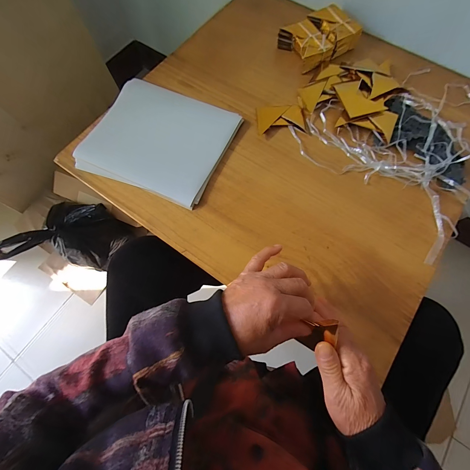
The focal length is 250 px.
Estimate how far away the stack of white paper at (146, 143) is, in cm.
47.6
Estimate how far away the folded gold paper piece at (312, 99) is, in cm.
50.4
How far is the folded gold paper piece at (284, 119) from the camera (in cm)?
49.7
